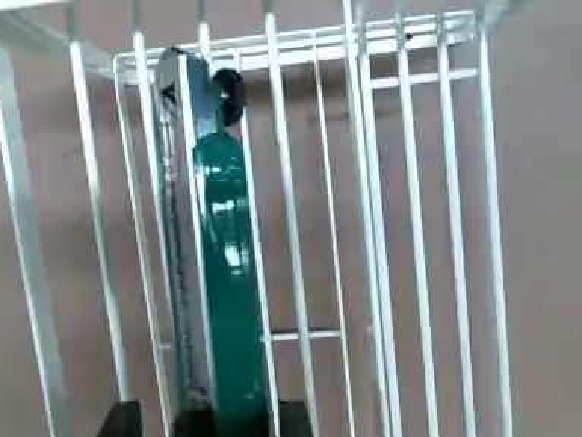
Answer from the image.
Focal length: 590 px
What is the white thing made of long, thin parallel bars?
A wire rack
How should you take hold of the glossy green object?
By its green body, without snagging the wires
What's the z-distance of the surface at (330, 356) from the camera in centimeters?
Approx. 33.0 cm.
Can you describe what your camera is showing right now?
I'm looking at a white wire rack with long, thin bars, set against a plain brownish surface. A glossy green tool with a grey metal part and a dark knob is behind some of the bars. Black tips, probably my gripper's, show at the bottom edge.
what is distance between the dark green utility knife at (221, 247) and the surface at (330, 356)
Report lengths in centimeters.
Approx. 19.8 cm.
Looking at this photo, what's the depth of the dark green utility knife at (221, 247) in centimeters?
Approx. 14.9 cm.
